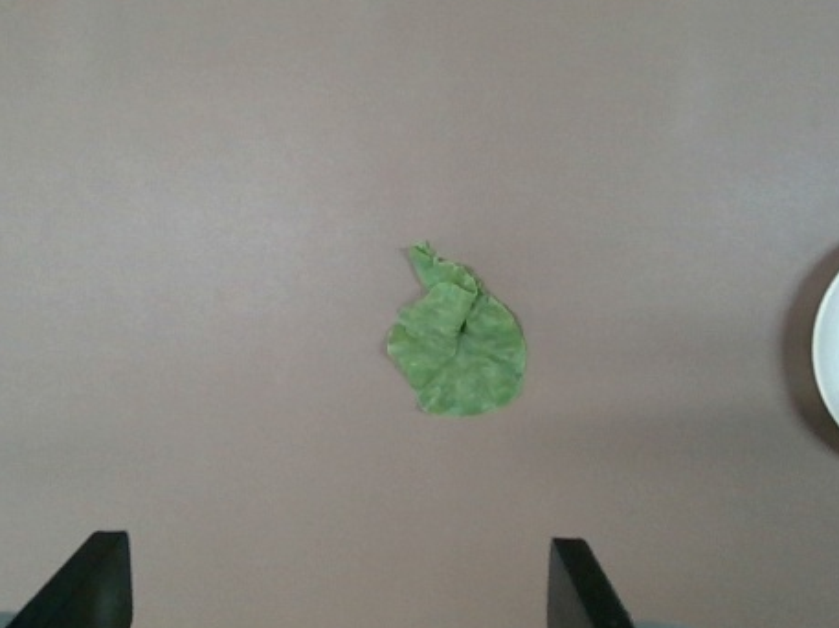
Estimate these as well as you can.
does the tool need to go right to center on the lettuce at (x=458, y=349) yes
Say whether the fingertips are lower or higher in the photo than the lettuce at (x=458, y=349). In the photo, the fingertips appear lower than the lettuce at (x=458, y=349).
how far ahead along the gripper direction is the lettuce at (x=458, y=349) Still 42.0 centimetres.
